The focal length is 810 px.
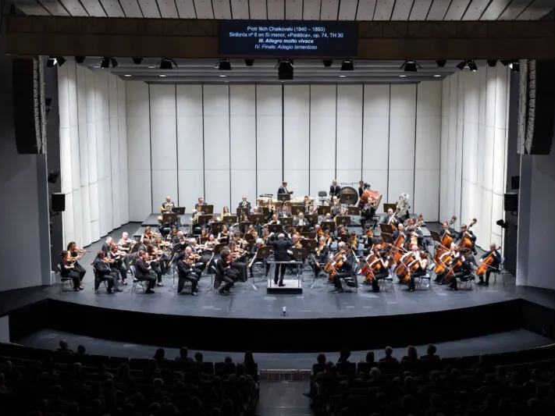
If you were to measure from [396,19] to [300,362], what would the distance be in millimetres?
7448

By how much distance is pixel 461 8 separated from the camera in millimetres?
17209

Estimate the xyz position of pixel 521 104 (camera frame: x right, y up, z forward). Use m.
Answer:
(5.28, 2.23, 17.55)

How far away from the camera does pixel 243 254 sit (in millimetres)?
18830

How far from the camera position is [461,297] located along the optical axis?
17.5 meters

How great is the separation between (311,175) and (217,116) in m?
3.83

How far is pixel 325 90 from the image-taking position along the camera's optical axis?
28.0 metres

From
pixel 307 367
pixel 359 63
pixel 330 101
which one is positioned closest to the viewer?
pixel 307 367

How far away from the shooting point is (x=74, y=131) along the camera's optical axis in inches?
870

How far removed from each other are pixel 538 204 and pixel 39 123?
437 inches

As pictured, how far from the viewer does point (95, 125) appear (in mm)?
24107

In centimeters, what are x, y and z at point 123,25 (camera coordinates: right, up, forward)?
(-308, 366, 1630)

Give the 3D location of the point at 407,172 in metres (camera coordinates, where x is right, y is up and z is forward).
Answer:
(4.53, 1.25, 28.22)

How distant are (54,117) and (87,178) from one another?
12.5 ft

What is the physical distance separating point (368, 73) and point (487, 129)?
13.4 ft

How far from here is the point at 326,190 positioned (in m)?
28.4

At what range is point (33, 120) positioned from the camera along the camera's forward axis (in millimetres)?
17184

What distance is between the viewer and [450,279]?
60.0 ft

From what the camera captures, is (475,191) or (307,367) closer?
(307,367)

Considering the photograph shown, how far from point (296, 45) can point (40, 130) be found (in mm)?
5843

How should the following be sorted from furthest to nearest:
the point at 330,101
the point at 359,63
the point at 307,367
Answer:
1. the point at 330,101
2. the point at 359,63
3. the point at 307,367

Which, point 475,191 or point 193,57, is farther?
point 475,191

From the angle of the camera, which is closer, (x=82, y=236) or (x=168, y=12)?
(x=168, y=12)
